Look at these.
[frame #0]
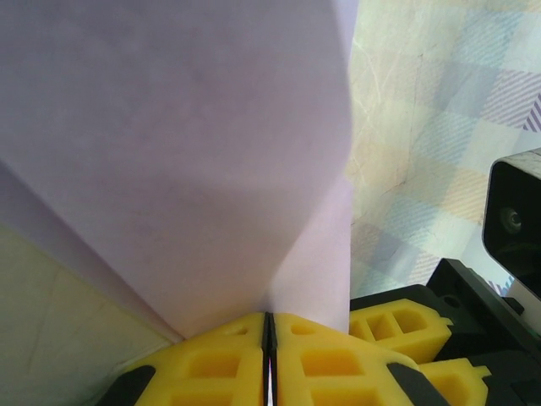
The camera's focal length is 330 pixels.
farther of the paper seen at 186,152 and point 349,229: Point 349,229
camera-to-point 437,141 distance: 0.17 m
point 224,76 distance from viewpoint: 0.05 m
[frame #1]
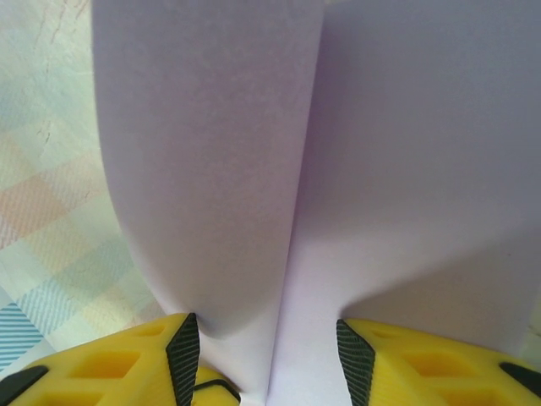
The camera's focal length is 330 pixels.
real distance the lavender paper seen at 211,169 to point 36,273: 0.30 m
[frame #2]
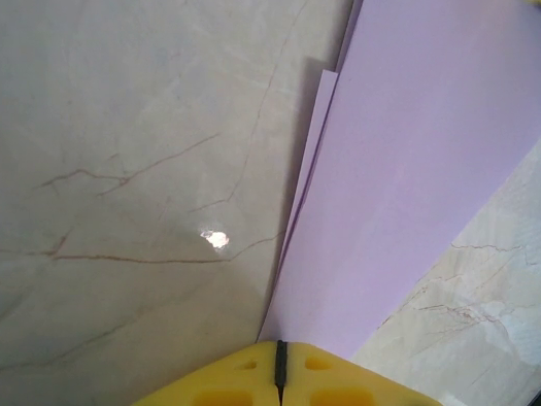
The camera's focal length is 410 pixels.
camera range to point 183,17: 0.06 m
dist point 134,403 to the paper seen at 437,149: 0.09 m
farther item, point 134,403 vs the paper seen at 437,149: The paper seen at 437,149
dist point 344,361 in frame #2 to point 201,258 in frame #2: 0.03 m
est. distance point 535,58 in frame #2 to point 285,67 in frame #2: 0.10 m
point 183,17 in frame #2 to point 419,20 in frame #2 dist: 0.06 m
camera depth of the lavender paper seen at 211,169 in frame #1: 0.08 m
